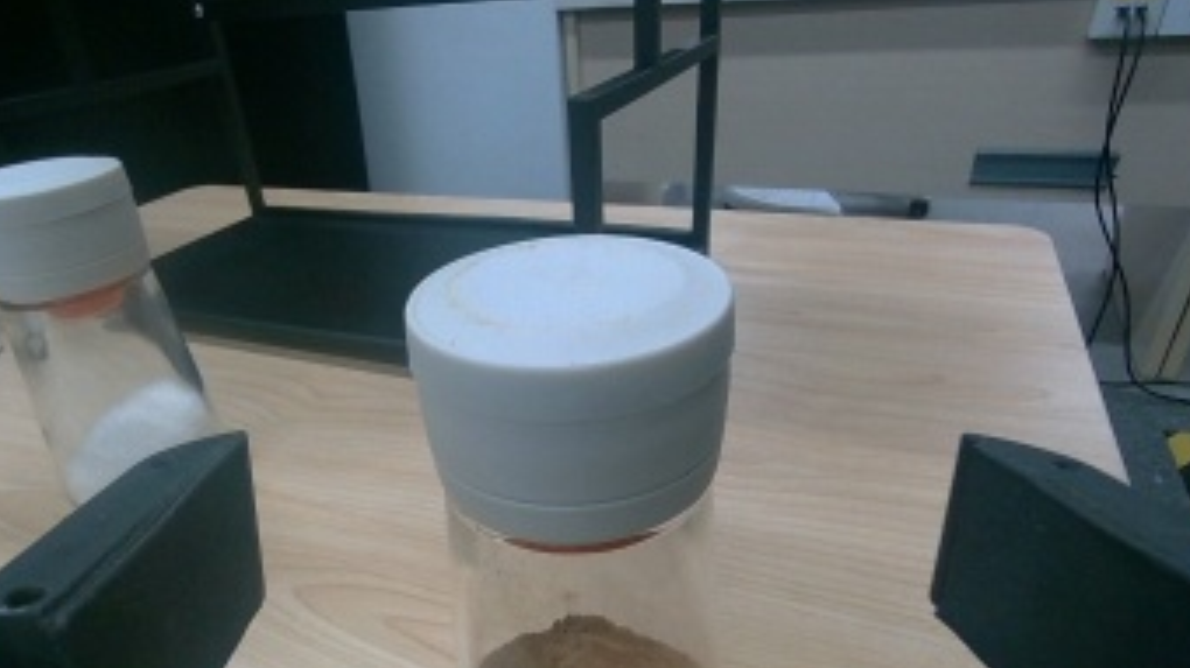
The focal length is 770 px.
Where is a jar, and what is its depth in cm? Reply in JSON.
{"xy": [78, 327], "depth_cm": 29.6}
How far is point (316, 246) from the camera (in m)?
0.65
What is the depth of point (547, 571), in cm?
15.3
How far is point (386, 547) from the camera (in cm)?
32.5
